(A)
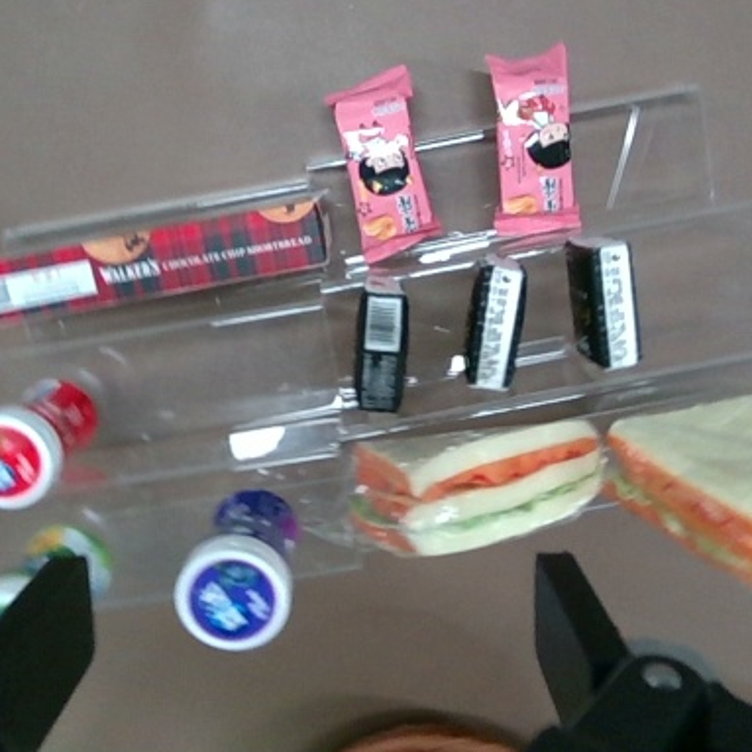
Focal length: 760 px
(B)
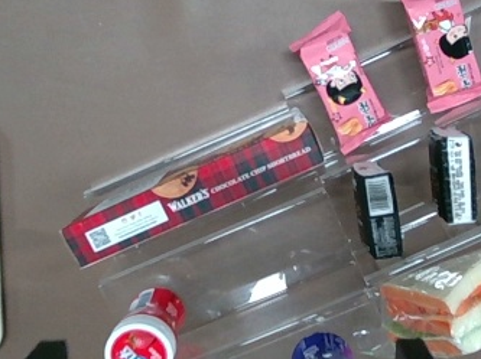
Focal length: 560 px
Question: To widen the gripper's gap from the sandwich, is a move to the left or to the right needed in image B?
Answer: Left.

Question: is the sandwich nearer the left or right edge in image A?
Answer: Right.

